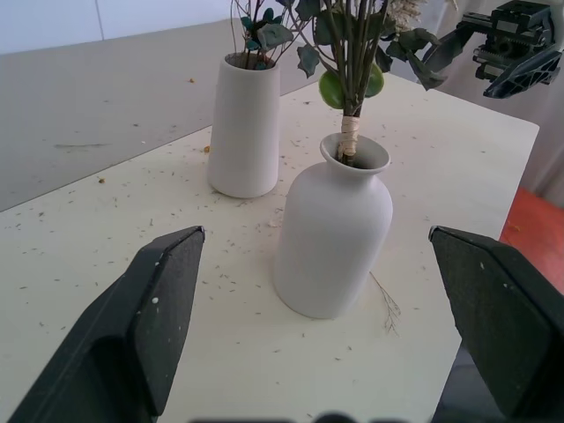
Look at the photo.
Input: Point to any tapered vase.
Output: (244, 129)
Input: Work out how far the surface at (239, 163) is from the camera's viewpoint. [centimetres] Round it. Leave out the unit.
Output: 35
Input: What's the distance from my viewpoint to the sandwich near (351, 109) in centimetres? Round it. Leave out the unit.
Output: can't see any sandwich
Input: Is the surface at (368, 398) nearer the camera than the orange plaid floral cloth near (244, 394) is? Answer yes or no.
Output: no orange plaid floral cloth in view
Input: depth of the surface at (218, 285)
[centimetres] Round it. Leave out the unit.
Output: 29
